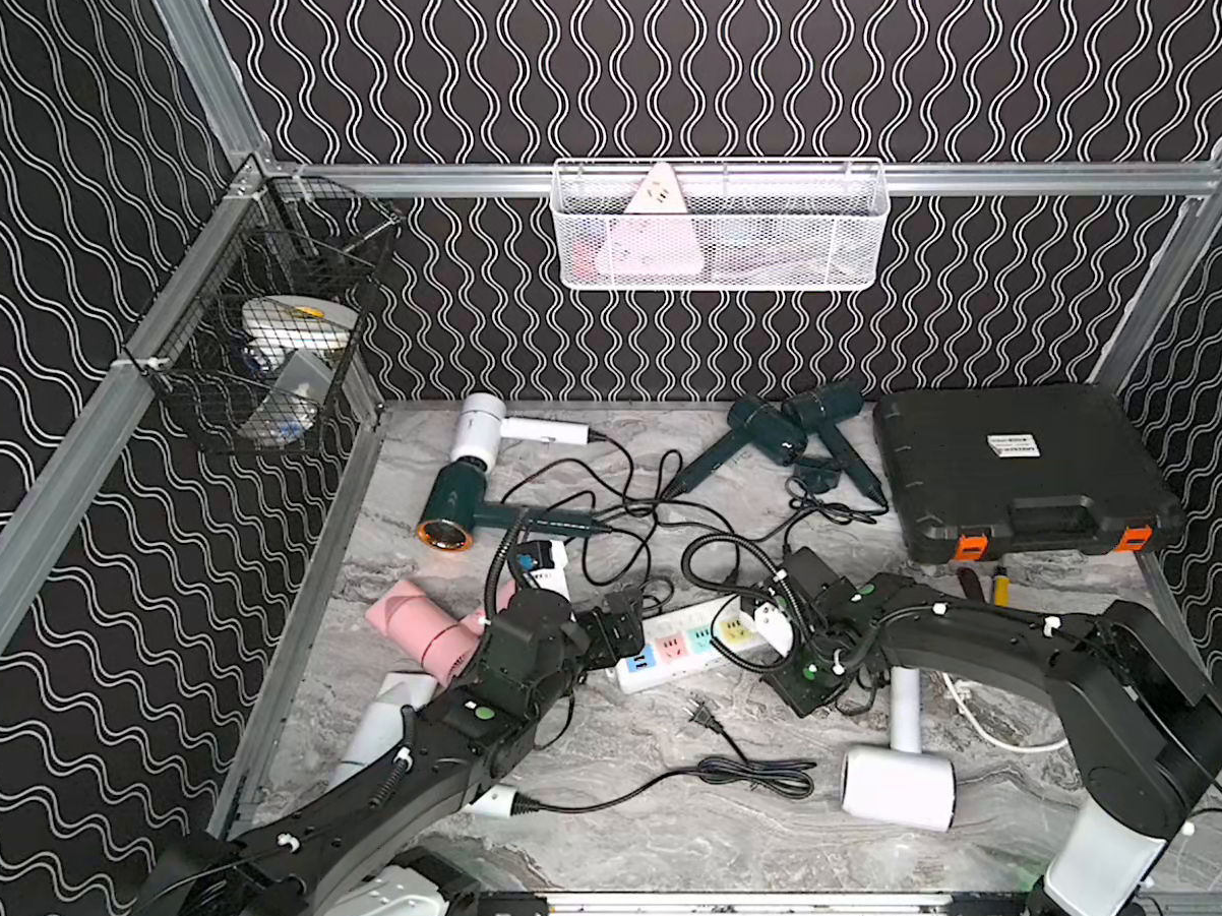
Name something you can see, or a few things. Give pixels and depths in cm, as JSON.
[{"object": "black cable front left dryer", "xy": [786, 779], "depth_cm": 85.3}, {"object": "black wire mesh basket", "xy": [259, 341], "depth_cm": 83.0}, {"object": "black plastic tool case", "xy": [977, 472], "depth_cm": 106.9}, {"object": "pink triangle card", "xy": [656, 235], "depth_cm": 88.5}, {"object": "small white hair dryer", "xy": [482, 426], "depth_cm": 113.6}, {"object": "white bottle in mesh basket", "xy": [289, 411], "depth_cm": 83.8}]
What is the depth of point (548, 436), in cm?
116.4
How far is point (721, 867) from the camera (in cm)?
80.6
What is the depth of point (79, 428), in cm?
66.3
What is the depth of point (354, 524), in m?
1.089
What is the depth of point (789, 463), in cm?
113.2
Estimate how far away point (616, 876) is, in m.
0.802
